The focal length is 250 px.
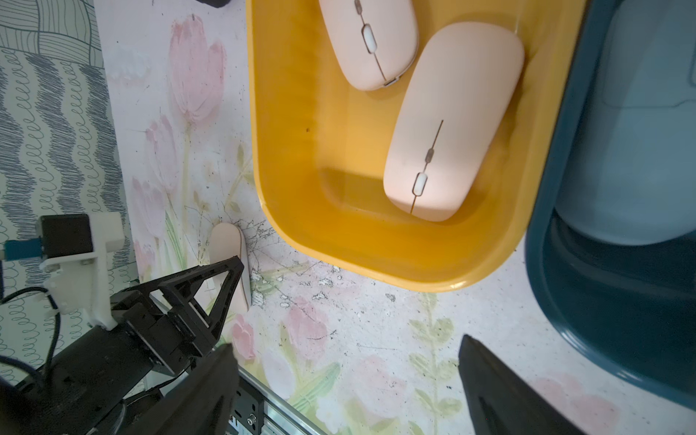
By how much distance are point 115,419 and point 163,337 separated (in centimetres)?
6.9

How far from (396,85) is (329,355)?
0.253 metres

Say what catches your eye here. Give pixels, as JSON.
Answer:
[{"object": "blue plug", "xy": [20, 251]}]

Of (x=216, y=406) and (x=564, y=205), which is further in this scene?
(x=564, y=205)

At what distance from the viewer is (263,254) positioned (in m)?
0.292

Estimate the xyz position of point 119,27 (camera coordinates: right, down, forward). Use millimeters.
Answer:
(-324, -252, 345)

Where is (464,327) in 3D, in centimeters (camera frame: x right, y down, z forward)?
(8.9, 7.9, 19.2)

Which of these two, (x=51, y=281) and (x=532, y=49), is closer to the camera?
(x=532, y=49)

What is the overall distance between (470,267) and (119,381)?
0.262m

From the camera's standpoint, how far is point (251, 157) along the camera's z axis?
0.269 m

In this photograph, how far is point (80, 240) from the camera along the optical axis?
0.190 m

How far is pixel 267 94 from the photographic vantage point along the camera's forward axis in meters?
0.169

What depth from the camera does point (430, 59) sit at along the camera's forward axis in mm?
148

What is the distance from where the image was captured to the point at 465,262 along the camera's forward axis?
0.424 feet

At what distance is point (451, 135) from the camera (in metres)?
0.147

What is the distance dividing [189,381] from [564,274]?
17.8 centimetres

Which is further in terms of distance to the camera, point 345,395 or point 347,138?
point 345,395

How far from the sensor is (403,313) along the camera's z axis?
0.216 meters
